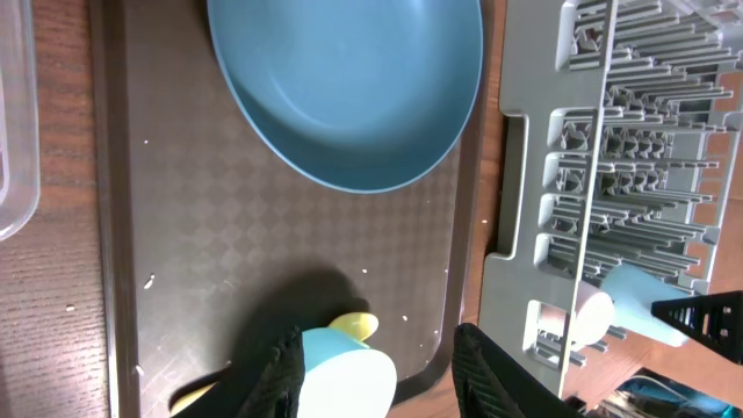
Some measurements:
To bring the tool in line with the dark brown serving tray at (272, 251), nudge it left.
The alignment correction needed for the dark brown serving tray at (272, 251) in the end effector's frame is 0.07 meters left and 0.07 meters down.
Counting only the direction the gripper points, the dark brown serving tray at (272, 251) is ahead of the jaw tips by 0.16 meters.
